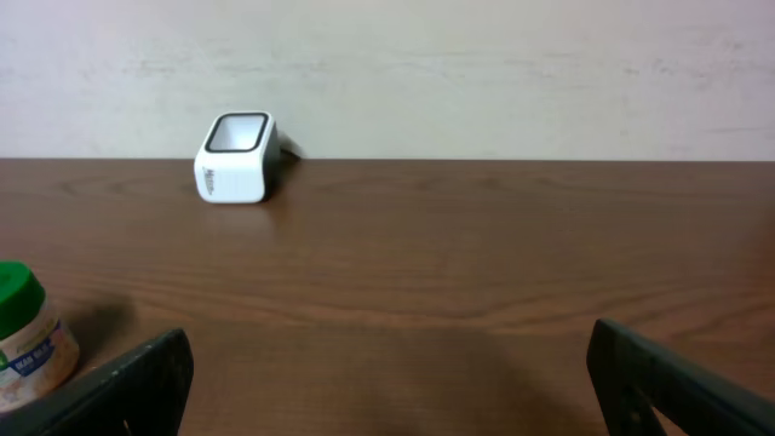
TCP approach offset of the green cap: 133 millimetres
L/R offset from the fingertips to the green cap: 233 millimetres left
